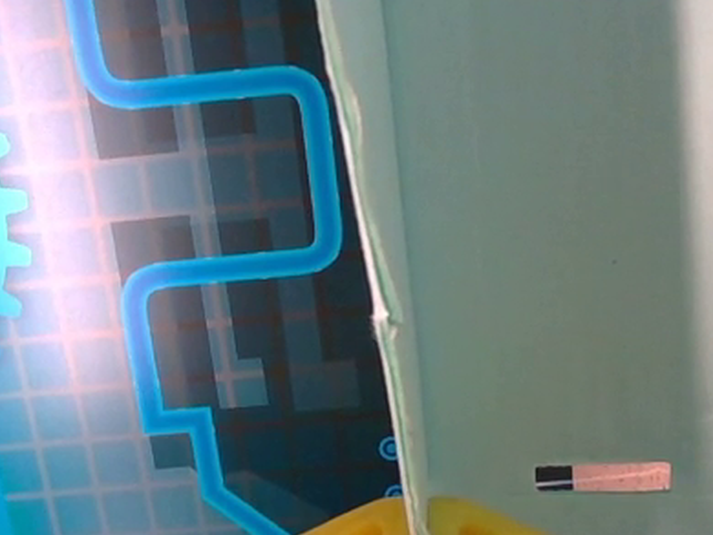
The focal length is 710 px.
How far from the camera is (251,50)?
449 mm

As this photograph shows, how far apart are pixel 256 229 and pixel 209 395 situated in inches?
4.77

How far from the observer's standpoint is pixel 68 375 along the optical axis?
50.2 cm

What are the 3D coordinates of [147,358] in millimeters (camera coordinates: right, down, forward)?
(-141, 62, 495)

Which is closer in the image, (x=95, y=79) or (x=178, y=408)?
(x=95, y=79)

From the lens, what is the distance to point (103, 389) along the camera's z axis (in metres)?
0.502

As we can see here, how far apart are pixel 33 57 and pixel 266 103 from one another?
14.7 centimetres

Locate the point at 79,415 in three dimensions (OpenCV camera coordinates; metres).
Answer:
(-0.191, 0.103, 0.507)

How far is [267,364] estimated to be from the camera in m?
0.489

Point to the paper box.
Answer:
(655, 207)

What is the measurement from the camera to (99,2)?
45.1 cm

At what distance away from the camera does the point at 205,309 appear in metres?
0.485

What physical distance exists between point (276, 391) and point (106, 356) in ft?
0.385

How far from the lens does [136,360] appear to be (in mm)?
496

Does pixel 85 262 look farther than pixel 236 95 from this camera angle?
Yes

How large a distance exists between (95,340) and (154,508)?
0.422ft

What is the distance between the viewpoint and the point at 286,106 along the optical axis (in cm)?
45.4
